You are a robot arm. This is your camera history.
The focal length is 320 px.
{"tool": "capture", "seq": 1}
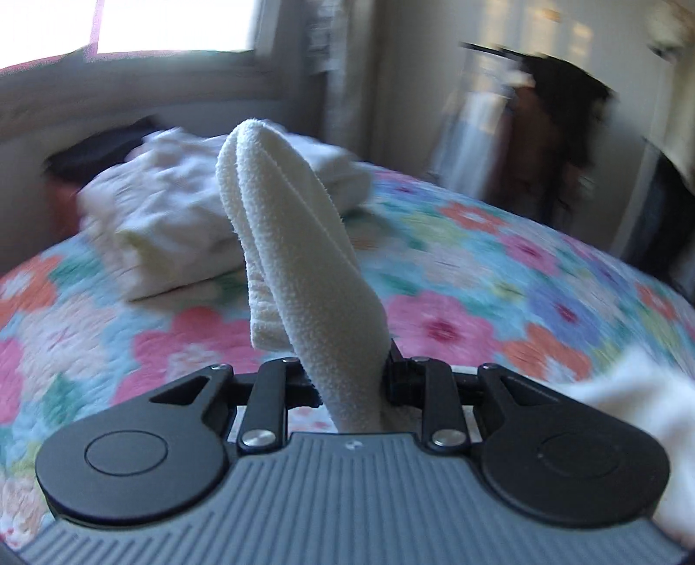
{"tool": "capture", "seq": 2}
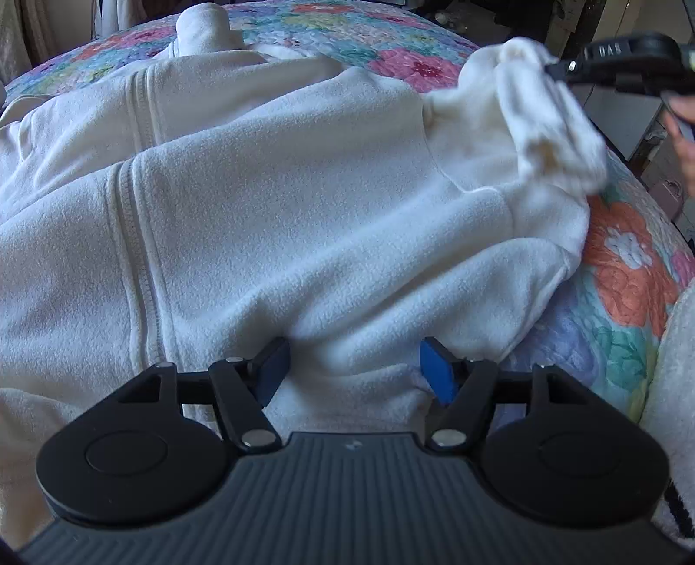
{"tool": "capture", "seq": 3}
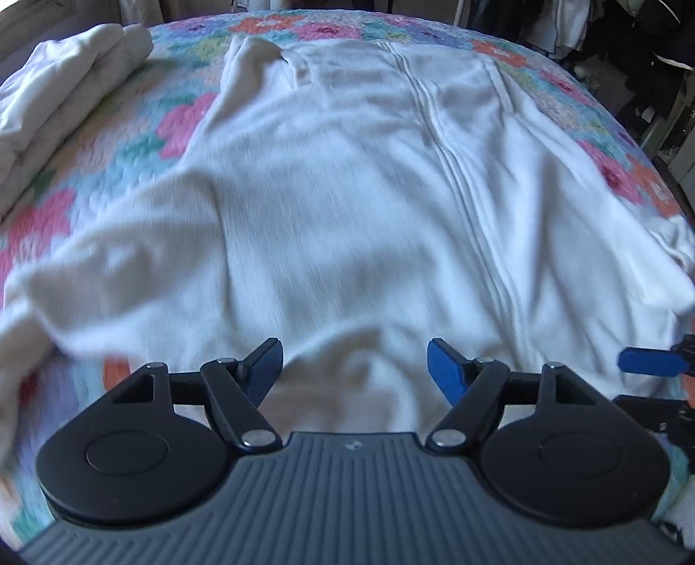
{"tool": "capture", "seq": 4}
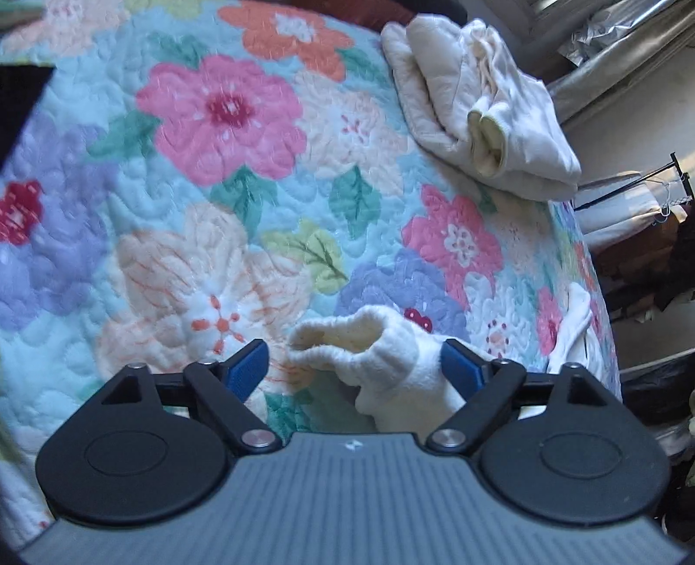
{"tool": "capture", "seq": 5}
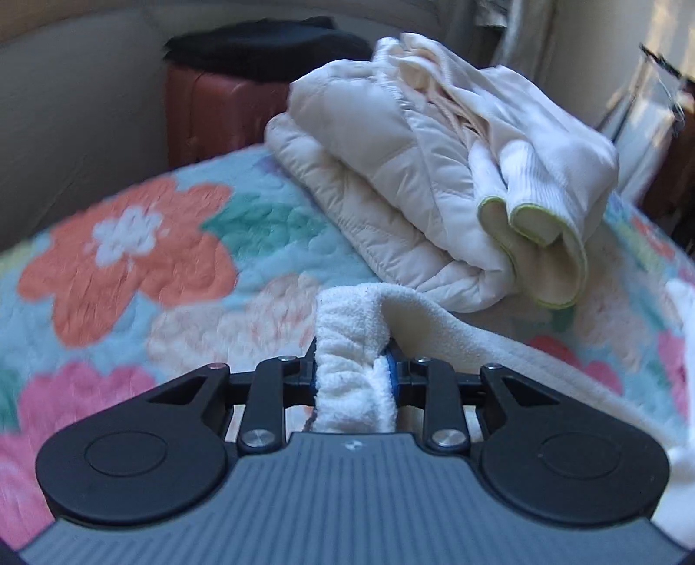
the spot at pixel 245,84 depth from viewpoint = 34.2 centimeters
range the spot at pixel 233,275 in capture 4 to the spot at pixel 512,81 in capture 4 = 53.5 centimeters
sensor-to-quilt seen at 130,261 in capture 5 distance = 19.7 centimeters
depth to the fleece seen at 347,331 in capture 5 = 11.9 centimeters
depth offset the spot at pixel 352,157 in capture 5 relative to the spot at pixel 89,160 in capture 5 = -17.9 centimeters
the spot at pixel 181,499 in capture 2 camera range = 4.2 centimeters
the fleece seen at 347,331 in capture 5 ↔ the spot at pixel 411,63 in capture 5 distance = 26.4 centimeters
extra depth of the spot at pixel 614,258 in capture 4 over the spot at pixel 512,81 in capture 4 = 54.4 centimeters
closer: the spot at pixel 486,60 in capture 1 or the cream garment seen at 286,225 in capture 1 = The cream garment seen at 286,225 in capture 1
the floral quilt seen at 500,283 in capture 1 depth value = 51.4 centimeters
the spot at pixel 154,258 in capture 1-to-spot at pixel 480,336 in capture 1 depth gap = 6.7 centimeters
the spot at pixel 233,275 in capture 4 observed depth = 20.9 centimeters
